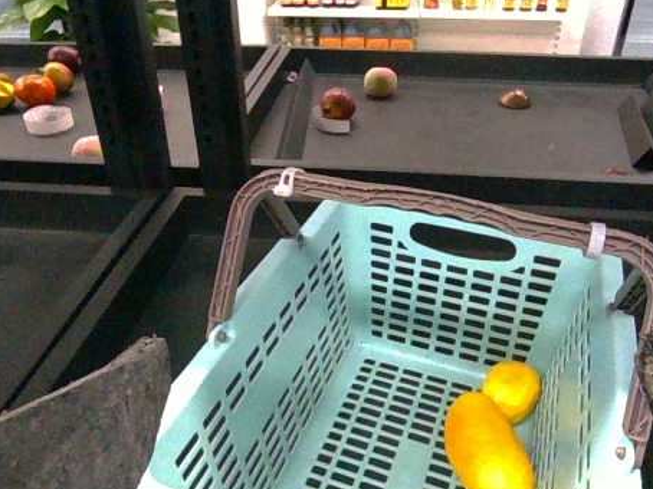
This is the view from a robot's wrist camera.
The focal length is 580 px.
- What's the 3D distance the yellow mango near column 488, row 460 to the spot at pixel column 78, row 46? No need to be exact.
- ~729 mm.
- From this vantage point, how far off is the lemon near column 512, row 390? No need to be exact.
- ~566 mm.
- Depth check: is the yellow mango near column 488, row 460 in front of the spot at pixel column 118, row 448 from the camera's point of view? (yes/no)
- No.
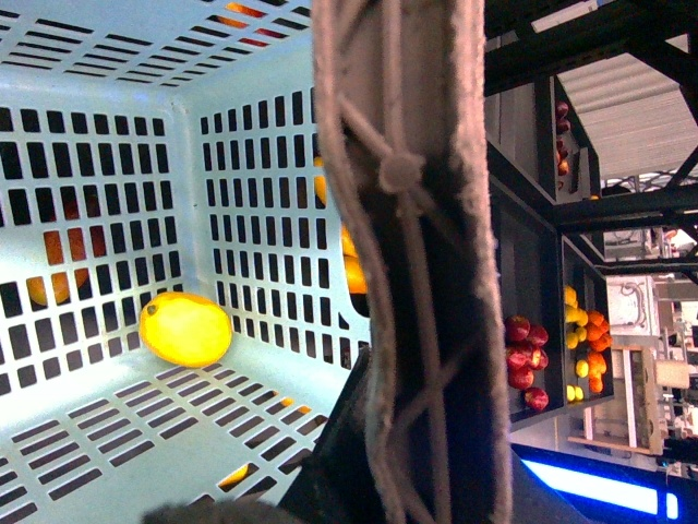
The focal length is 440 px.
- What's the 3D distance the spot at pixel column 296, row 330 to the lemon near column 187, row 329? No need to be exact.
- ~80 mm.
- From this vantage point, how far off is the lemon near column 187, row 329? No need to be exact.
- ~316 mm.
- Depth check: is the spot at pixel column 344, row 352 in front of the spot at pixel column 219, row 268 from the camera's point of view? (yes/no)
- Yes.
